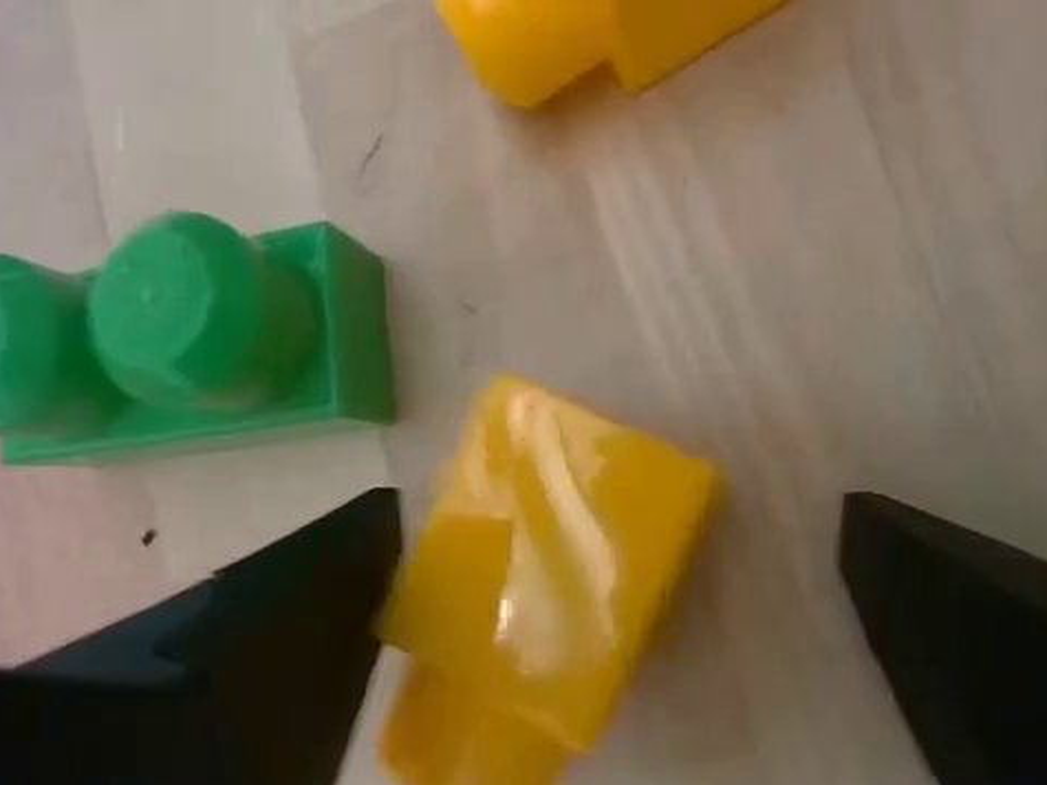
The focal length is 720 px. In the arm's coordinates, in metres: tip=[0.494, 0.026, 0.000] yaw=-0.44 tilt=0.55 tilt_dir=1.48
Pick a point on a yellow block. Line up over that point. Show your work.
Yellow block: at (543, 578)
Spot straight below the gripper: (631, 528)
Error right in the image: about -0.007 m
Error up in the image: about -0.006 m
Image right, in the arm's axes = (cos(yaw), sin(yaw)) = (cos(-0.44), sin(-0.44)) = (0.905, -0.426)
Image up, in the arm's axes = (-sin(yaw), cos(yaw)) = (0.426, 0.905)
Move = error right * image right + error up * image up = -0.007 * (0.905, -0.426) + (-0.006) * (0.426, 0.905) = (-0.009, -0.002) m
New position = tip + move = (0.494, 0.026) + (-0.009, -0.002) = (0.485, 0.024) m
Distance to move = sqrt((-0.009)^2 + (-0.002)^2) = 0.009 m
Already lined up (within 0.02 m)? 0.009 < 0.02, so yes
